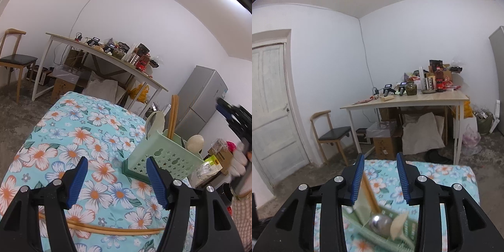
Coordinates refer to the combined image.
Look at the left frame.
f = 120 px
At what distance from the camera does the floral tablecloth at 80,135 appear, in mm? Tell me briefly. The floral tablecloth at 80,135 is at a depth of 277 millimeters.
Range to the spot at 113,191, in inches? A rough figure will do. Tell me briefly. The camera sees the spot at 113,191 at a depth of 8 inches.
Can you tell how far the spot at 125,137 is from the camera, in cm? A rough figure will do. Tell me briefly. The spot at 125,137 lies at roughly 39 centimeters from the camera.
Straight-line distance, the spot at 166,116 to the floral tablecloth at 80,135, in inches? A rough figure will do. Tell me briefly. Between the spot at 166,116 and the floral tablecloth at 80,135, the distance is 87 inches.
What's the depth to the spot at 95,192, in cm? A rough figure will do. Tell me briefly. The camera sees the spot at 95,192 at a depth of 19 centimeters.
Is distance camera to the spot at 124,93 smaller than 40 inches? No.
